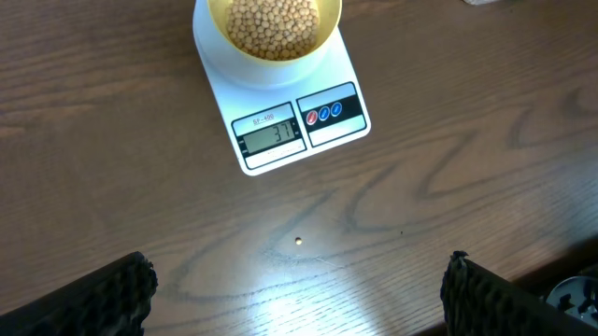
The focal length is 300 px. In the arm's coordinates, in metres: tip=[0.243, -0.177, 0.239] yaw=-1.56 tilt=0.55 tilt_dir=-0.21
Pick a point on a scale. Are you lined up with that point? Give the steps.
Scale: pixel (293, 111)
Spot straight below the gripper: (271, 214)
Offset right in the picture ~ 0.021 m
Offset up in the picture ~ 0.113 m
Picture right, in the arm's axes = (cos(yaw), sin(yaw)) = (cos(-1.56), sin(-1.56)) = (0.011, -1.000)
Picture up, in the arm's axes = (-sin(yaw), cos(yaw)) = (1.000, 0.011)
Move = offset right * picture right + offset up * picture up = 0.021 * (0.011, -1.000) + 0.113 * (1.000, 0.011) = (0.113, -0.020) m
Target = tip + move = (0.243, -0.177) + (0.113, -0.020) = (0.356, -0.197) m
Length of the move = sqrt(0.113**2 + (-0.020)**2) = 0.115 m
Lined up (within 0.02 m)? 0.115 >= 0.02, so no
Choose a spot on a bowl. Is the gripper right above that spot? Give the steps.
Bowl: pixel (219, 19)
Spot straight below the gripper: (271, 214)
Offset right in the picture ~ -0.053 m
Offset up in the picture ~ 0.184 m
Picture right, in the arm's axes = (cos(yaw), sin(yaw)) = (cos(-1.56), sin(-1.56)) = (0.011, -1.000)
Picture up, in the arm's axes = (-sin(yaw), cos(yaw)) = (1.000, 0.011)
Move = offset right * picture right + offset up * picture up = -0.053 * (0.011, -1.000) + 0.184 * (1.000, 0.011) = (0.183, 0.055) m
Target = tip + move = (0.243, -0.177) + (0.183, 0.055) = (0.426, -0.122) m
Length of the move = sqrt(0.183**2 + 0.055**2) = 0.191 m
Lined up (within 0.02 m)? 0.191 >= 0.02, so no
